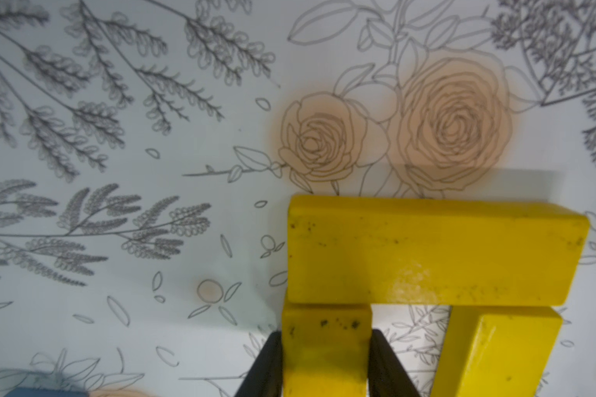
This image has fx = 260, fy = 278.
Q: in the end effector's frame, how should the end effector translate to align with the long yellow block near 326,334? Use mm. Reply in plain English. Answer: Adjust 2 mm right and 12 mm up.
